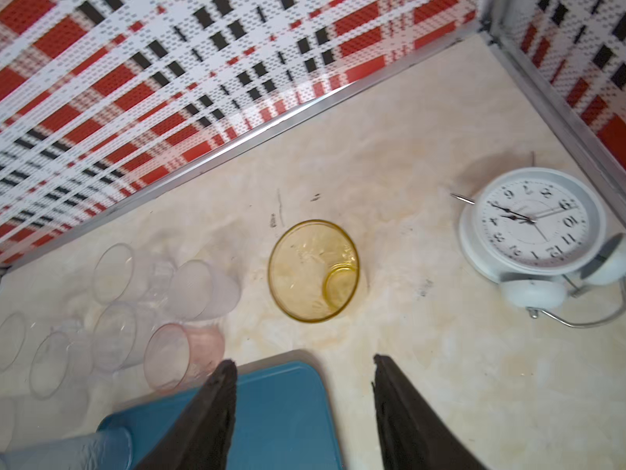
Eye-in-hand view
1. In the camera's view, shifting the gripper which way, right or left, would narrow the sideways gap to the white alarm clock? Answer in JSON.
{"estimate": "right"}
2. If the image is split into two equal columns numbered 0 and 1 from the right, which holds the white alarm clock, column 1 or column 0? Answer in JSON.
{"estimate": "column 0"}
